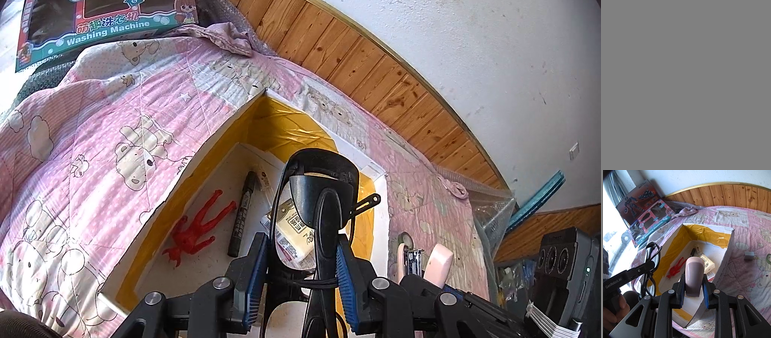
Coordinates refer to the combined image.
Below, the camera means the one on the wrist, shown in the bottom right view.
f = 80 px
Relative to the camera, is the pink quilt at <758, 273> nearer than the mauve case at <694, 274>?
Nope
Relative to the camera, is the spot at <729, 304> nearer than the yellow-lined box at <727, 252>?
Yep
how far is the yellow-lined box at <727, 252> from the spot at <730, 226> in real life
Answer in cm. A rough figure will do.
28 cm
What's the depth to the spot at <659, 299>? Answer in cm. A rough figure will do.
7 cm
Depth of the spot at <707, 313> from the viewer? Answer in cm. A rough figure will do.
20 cm
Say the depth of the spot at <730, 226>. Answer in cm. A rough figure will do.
39 cm
